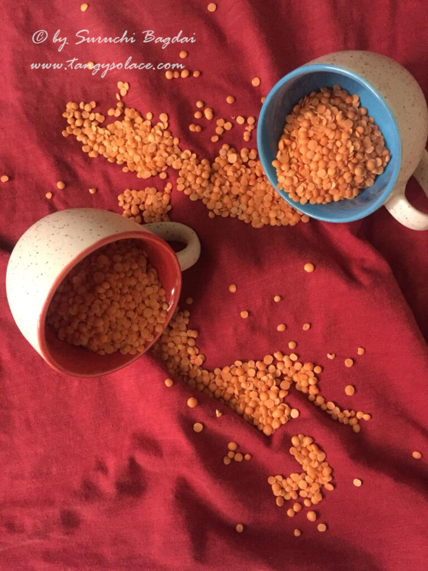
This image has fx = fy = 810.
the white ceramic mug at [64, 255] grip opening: 95 millimetres
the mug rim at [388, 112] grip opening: 84 millimetres
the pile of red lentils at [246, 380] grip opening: 52 millimetres
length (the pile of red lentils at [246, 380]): 130 millimetres
